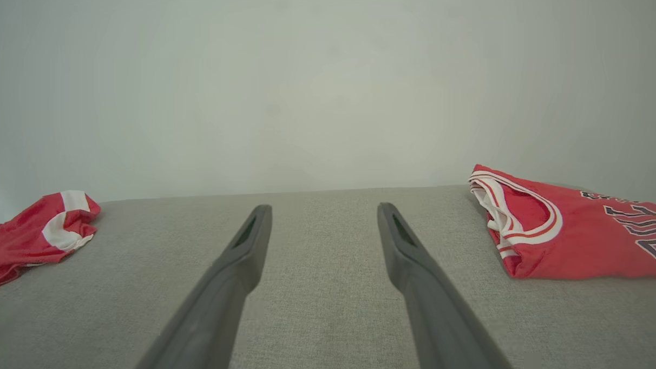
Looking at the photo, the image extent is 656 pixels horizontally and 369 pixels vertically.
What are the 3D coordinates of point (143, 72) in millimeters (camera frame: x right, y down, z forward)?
(-437, -264, 639)

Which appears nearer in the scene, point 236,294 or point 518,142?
point 236,294

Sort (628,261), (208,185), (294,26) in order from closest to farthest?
(628,261) < (294,26) < (208,185)

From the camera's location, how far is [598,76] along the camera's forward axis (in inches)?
19.62

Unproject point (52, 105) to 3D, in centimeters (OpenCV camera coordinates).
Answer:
(-74.6, -21.4, 71.1)

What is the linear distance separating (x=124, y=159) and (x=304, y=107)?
1.768ft

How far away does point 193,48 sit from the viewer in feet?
1.975

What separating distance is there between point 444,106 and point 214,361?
61.5 cm

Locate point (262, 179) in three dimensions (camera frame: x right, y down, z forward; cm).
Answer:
(-17.2, -1.3, 69.9)

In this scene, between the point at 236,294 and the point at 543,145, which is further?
the point at 543,145

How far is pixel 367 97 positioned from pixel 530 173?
0.412 meters

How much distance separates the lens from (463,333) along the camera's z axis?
57 mm

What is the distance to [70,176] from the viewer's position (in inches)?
31.24

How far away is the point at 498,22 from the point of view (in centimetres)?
49.8

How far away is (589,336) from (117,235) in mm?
585

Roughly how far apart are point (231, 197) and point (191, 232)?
124mm

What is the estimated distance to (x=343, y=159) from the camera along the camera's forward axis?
646 mm

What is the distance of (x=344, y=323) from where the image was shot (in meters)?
0.222

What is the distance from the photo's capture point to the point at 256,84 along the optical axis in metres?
0.610

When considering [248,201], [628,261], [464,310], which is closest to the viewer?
[464,310]

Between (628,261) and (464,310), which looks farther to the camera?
(628,261)

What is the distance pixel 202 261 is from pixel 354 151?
0.418 meters

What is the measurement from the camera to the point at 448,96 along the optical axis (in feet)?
1.835
